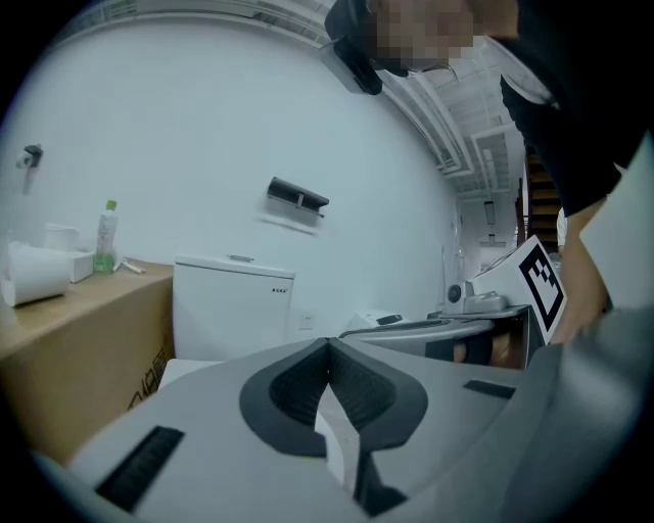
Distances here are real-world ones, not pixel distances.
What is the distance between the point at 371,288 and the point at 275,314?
75.4cm

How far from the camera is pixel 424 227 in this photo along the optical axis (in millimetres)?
1455

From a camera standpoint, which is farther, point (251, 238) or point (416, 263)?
point (416, 263)

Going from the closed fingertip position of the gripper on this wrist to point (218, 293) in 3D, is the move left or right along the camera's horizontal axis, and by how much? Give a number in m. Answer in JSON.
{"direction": "left", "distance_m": 0.295}

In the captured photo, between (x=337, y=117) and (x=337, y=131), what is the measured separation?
13.0 centimetres

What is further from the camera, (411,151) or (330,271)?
(411,151)

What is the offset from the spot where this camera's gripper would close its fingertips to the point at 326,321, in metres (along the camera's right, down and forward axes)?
(0.006, 0.292, 0.743)

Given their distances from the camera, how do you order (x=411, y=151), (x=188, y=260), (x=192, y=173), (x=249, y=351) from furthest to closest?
(x=411, y=151) > (x=192, y=173) > (x=249, y=351) > (x=188, y=260)

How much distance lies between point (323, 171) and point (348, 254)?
0.510 m

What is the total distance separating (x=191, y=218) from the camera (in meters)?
0.499

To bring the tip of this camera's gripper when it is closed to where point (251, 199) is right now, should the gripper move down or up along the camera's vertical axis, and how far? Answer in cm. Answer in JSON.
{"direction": "up", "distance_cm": 32.7}

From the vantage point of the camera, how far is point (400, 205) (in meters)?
1.192

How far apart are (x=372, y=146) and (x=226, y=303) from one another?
4.444 feet

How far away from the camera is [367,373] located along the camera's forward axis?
0.062 meters

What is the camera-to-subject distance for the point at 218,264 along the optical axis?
1.209ft

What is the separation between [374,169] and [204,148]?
1.062 meters

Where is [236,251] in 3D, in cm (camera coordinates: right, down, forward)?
(-37.0, -4.0, 60.4)

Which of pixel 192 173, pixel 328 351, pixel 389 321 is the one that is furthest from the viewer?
pixel 389 321

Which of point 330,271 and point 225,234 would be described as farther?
point 330,271

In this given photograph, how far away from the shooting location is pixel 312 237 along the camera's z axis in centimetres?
78.7

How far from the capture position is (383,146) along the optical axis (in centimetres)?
108.4

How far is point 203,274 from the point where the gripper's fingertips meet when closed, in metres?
0.404

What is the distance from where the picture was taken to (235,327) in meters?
0.390

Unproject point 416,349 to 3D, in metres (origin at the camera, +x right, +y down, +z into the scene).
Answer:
(0.056, 0.054, 0.078)

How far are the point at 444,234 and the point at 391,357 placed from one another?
2417 millimetres

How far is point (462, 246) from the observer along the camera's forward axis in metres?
2.352

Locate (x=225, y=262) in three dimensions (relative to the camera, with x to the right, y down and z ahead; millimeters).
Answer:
(-269, 2, 380)
